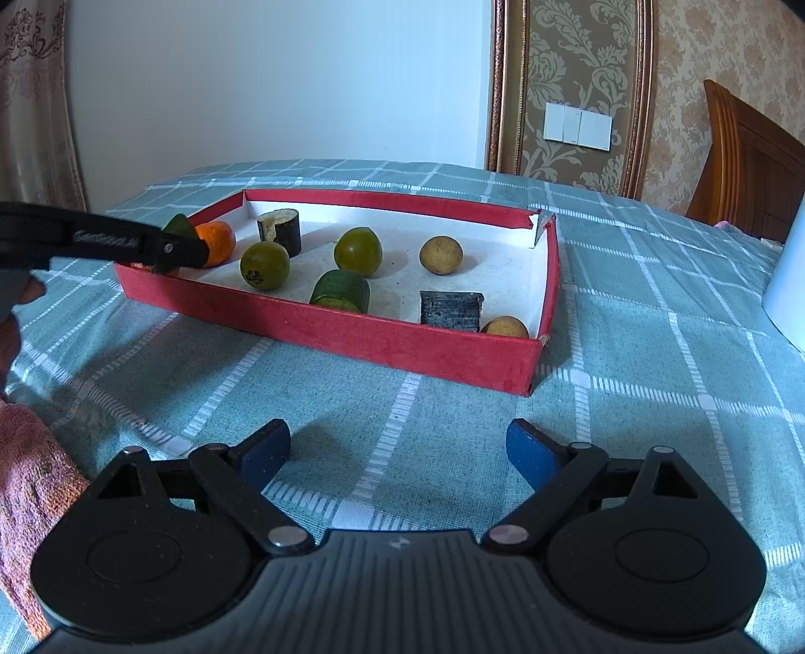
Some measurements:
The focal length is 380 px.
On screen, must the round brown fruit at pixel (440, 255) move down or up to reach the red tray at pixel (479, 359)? down
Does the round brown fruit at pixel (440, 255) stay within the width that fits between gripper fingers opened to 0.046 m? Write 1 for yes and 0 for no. 1
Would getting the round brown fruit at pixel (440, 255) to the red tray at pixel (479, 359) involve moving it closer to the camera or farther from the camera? closer
